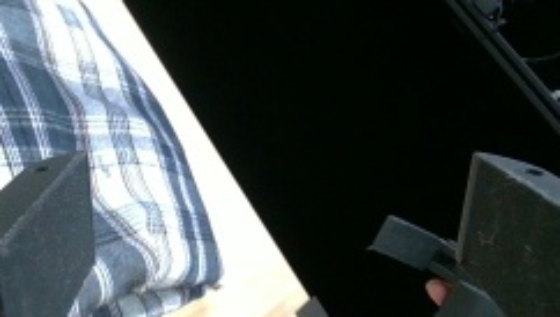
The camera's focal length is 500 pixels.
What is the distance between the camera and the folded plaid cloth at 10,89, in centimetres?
Approximately 19.9 centimetres.
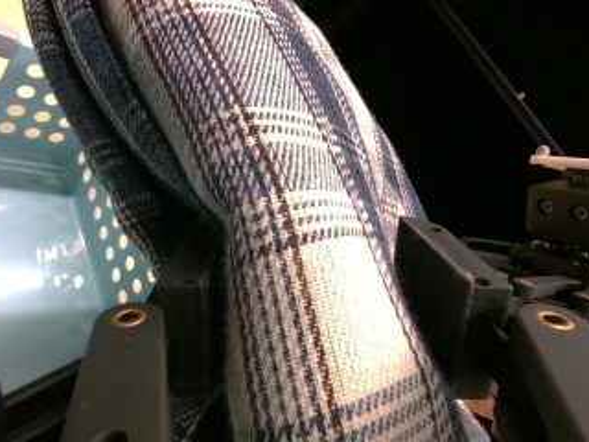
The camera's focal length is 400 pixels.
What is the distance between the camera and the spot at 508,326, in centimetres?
Approximately 6.9 centimetres.
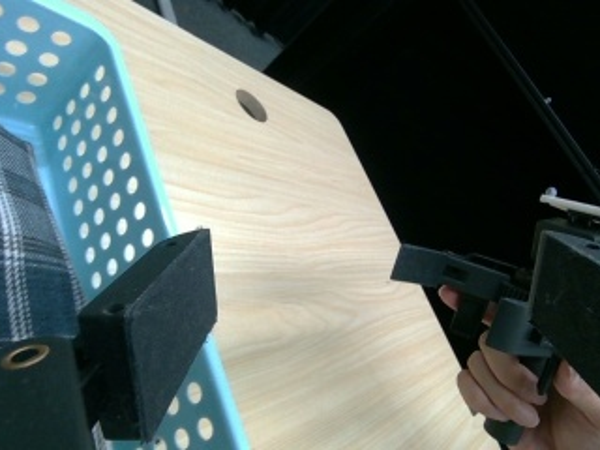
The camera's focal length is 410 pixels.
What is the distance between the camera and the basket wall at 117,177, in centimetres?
Approximately 22.1 centimetres.
